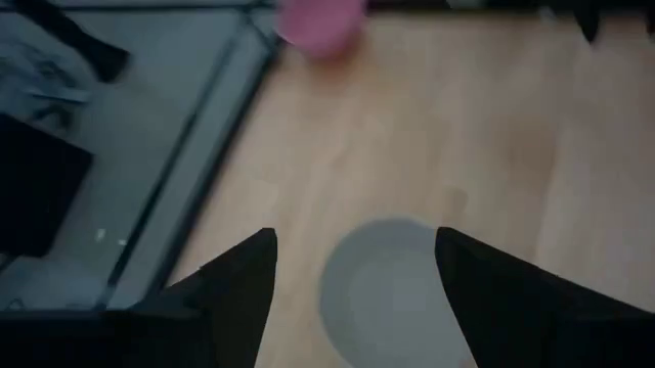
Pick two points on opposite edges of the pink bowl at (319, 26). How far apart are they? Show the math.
Physical size: about 13.6 cm
Opposite edges: (277, 29), (359, 29)
Size in the image = 359 - 277 = 82 px
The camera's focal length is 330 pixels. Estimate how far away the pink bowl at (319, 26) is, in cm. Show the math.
Depth = focal length * physical size / size in the image = 330 * 13.6 / 82 = 54.7 cm
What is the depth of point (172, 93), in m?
1.872
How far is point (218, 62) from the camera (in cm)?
183.8
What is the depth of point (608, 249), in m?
0.357
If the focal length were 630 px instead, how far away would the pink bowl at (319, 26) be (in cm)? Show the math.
Depth = focal length * physical size / size in the image = 630 * 13.6 / 82 = 104.5 cm
